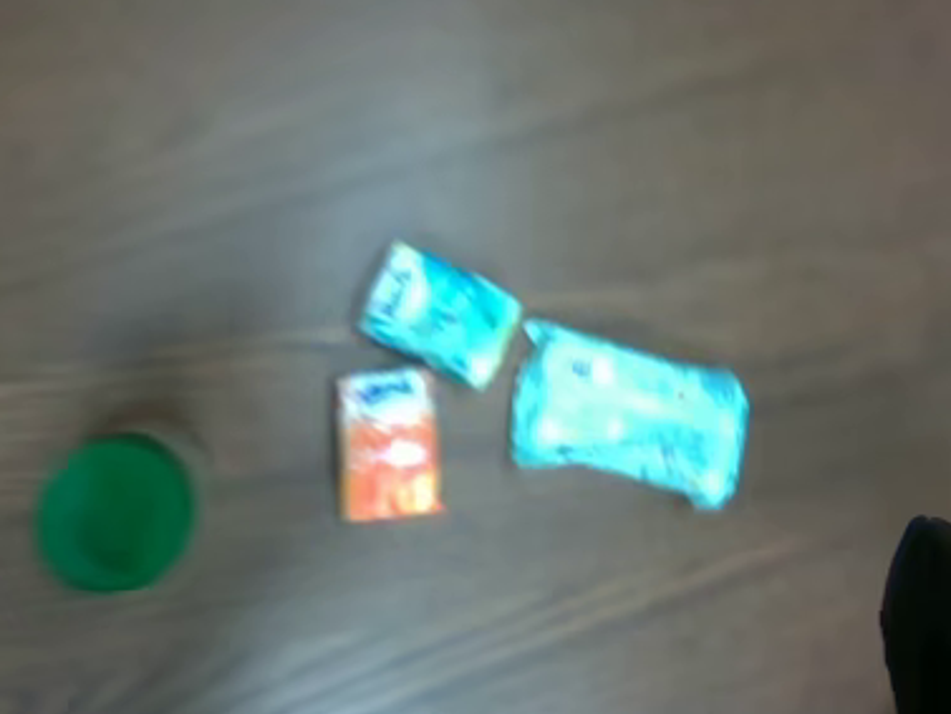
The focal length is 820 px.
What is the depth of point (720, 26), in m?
0.48
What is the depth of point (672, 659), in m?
0.46
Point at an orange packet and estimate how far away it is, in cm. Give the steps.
Pixel: (382, 399)
Opposite edges: (381, 373), (393, 519)
Size in the image = √((393 − 381)² + (519 − 373)²) = 146 px
True size ≈ 7.4 cm
Distance from the camera = focal length × true size ÷ size in the image = 820 × 7.4 ÷ 146 = 41.6 cm
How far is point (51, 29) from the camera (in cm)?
43.8
